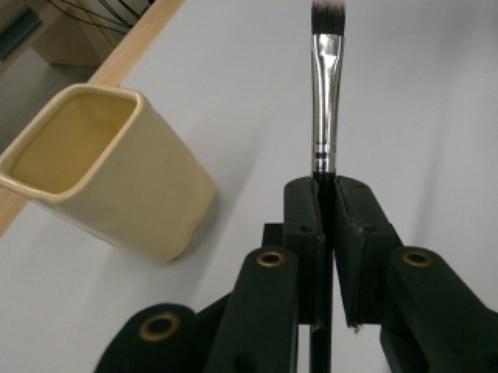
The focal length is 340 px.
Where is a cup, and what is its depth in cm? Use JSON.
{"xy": [98, 160], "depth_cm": 18.0}
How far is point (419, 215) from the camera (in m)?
0.23
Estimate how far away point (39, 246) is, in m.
0.31
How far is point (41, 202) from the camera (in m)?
0.18
